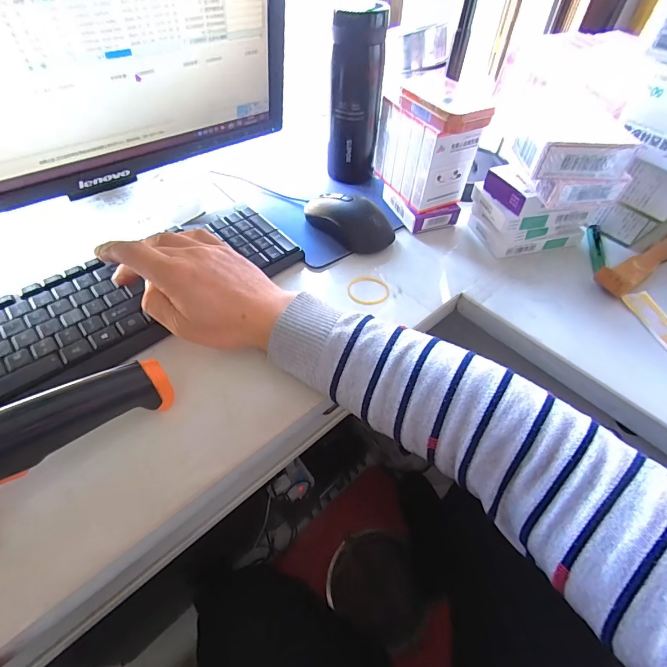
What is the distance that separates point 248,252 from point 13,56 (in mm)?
228

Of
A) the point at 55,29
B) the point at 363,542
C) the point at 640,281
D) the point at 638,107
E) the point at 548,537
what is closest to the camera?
the point at 548,537

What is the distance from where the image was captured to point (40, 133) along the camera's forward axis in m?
0.33

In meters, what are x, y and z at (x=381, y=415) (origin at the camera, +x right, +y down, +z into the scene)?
(0.034, 0.058, 0.261)

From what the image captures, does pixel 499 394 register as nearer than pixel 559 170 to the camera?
Yes

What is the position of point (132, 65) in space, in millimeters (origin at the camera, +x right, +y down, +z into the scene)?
(-183, -244, 334)

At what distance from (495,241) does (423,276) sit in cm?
9.6

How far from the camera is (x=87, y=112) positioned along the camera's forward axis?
340 millimetres

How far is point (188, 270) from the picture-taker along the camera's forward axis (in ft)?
0.89

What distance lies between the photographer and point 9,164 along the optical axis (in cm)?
33.6

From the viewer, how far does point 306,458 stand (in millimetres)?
924

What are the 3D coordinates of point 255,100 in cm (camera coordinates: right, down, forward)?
(-9.1, -27.2, 42.9)

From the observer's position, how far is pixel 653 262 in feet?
1.29

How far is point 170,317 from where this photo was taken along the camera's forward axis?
28.0 centimetres

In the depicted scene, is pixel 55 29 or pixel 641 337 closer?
pixel 55 29

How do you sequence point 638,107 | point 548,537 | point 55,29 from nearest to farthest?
point 548,537, point 55,29, point 638,107

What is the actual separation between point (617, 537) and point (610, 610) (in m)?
0.04

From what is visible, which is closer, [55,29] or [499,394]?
[499,394]

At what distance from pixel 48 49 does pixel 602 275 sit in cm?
51.9

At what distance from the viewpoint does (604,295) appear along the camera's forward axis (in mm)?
369

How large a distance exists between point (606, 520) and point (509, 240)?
0.28m

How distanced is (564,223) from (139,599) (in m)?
0.91

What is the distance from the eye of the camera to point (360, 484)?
912mm
